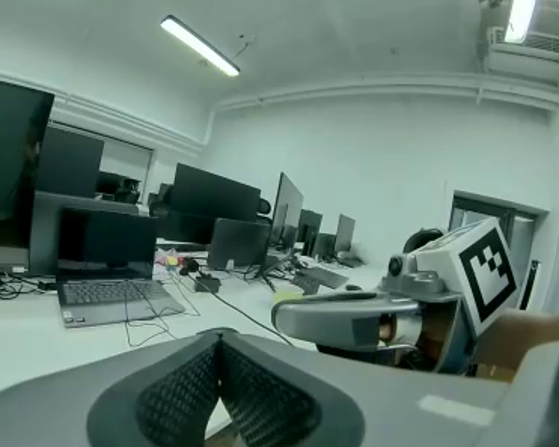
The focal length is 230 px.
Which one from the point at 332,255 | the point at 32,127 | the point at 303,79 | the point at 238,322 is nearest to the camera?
the point at 32,127

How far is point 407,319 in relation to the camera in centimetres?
15.8

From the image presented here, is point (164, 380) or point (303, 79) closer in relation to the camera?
point (164, 380)

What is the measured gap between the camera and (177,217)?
0.95 m

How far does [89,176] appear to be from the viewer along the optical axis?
61.3 centimetres

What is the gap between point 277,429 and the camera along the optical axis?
0.06 metres

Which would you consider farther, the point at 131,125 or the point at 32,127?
the point at 131,125

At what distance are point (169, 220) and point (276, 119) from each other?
2969mm

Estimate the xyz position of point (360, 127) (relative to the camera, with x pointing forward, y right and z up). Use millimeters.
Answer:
(2850, 1073, 1212)

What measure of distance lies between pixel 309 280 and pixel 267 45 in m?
3.11

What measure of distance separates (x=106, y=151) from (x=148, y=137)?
722 millimetres

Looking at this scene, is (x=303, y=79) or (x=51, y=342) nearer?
(x=51, y=342)

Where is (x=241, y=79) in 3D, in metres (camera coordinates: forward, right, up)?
(3.437, -0.521, 2.438)

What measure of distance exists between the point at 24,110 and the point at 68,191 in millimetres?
449

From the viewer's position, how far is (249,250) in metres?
1.17

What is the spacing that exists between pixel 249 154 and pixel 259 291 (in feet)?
9.81

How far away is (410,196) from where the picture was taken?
2.55 m

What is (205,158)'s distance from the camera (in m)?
3.93

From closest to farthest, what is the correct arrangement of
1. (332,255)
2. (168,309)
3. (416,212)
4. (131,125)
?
(168,309), (332,255), (416,212), (131,125)

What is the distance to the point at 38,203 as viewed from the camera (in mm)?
369

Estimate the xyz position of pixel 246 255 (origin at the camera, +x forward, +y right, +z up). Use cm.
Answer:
(115.9, -16.7, -16.4)

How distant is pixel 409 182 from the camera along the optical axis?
2.56 meters

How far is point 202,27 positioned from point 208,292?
10.935 feet
